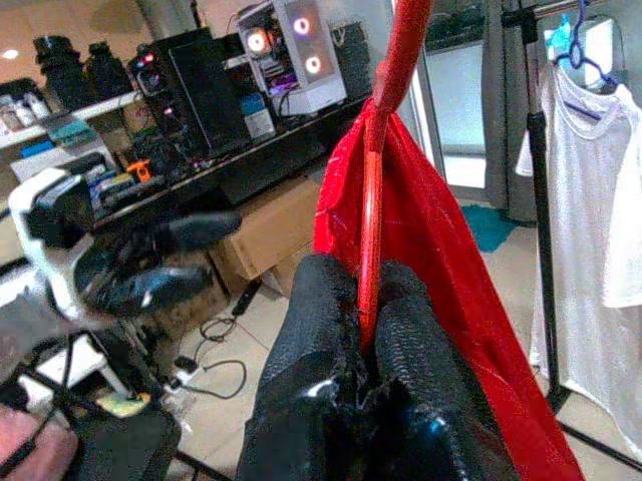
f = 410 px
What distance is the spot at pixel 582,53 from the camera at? About 0.623m from the camera.
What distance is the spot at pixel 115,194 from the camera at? About 1.326m from the camera.
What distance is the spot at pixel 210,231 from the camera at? About 0.308m from the camera.
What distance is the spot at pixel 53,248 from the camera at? About 0.269m from the camera.
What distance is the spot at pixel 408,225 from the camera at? About 0.126m from the camera.
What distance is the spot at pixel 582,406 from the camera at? About 0.938m from the camera.
